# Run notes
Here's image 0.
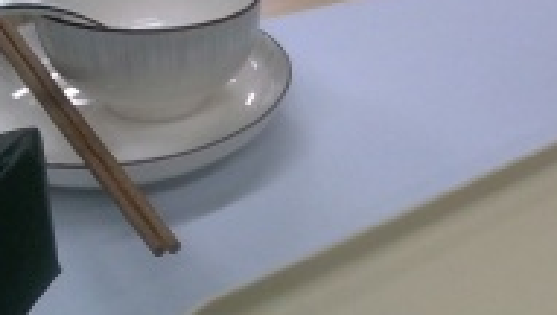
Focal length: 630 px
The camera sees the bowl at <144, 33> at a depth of 27.4 centimetres.
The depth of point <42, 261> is 8.8 centimetres.
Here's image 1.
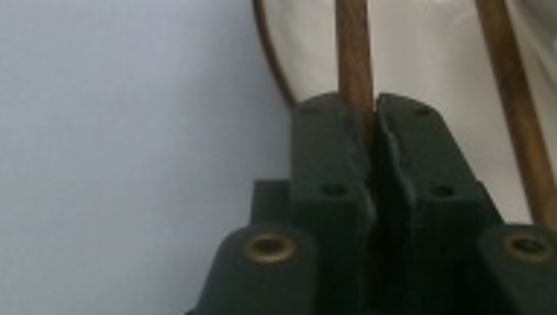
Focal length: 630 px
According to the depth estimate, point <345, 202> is 7.7 centimetres from the camera.
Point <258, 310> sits 6.2 centimetres from the camera.
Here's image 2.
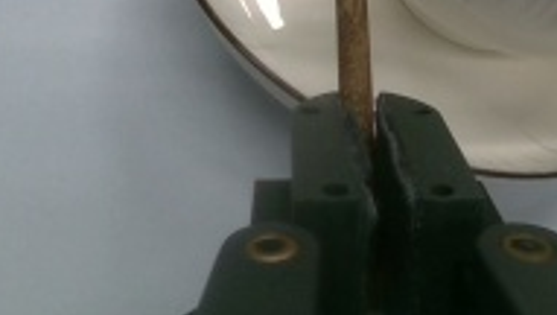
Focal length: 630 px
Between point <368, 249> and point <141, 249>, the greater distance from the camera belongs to point <141, 249>.
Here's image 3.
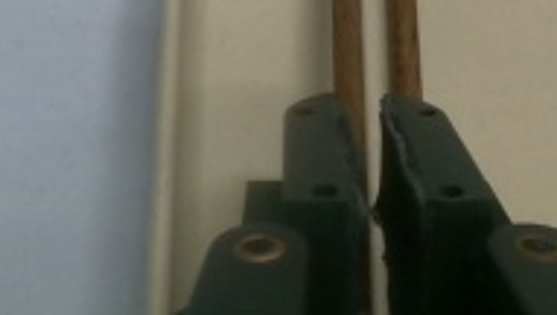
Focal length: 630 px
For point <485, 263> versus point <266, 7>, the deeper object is point <266, 7>.
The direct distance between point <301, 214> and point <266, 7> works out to 7.2 centimetres.
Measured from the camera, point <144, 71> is 12.2 centimetres away.
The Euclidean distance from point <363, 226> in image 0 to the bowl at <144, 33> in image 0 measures 12.7 centimetres.
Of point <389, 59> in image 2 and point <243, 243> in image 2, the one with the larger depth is point <389, 59> in image 2.
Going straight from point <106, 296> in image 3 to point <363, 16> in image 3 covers 8.4 centimetres.
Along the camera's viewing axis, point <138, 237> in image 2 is 16.4 centimetres out.
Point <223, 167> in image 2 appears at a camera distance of 17.9 centimetres.
